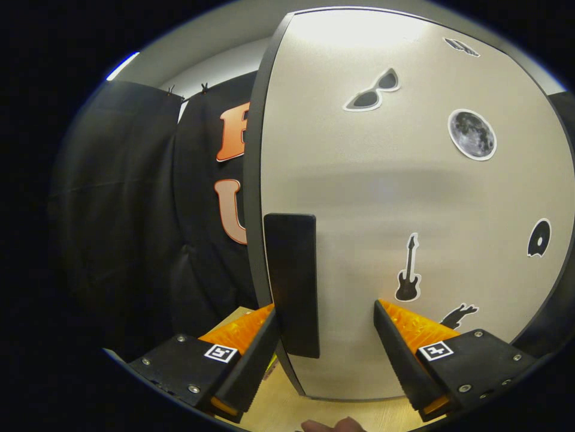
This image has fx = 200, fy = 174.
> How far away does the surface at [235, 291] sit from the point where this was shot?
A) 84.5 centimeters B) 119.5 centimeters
A)
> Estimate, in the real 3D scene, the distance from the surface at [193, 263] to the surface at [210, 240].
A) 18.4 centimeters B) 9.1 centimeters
A)
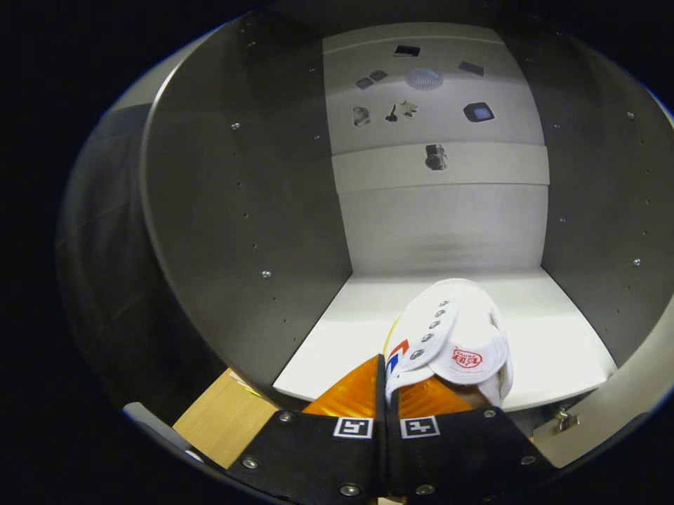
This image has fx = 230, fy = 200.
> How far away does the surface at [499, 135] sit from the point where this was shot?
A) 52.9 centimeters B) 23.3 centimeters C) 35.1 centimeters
B)
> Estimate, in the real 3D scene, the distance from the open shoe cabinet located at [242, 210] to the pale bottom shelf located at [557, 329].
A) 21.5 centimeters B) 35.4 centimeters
B)
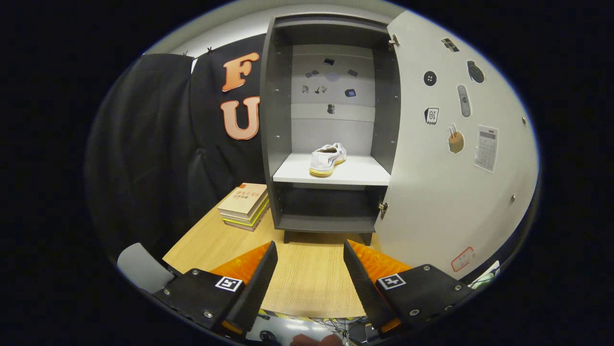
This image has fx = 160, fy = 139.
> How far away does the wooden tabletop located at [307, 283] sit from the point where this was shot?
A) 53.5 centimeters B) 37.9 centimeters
B)
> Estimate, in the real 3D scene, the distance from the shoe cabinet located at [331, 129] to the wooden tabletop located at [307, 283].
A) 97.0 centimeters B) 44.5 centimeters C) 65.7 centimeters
C)
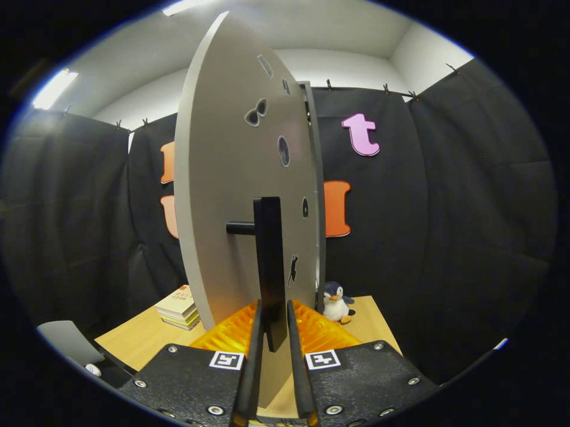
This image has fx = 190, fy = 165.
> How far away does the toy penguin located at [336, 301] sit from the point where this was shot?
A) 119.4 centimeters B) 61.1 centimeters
B)
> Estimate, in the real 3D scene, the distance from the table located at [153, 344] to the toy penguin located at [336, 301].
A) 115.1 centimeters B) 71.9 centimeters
B)
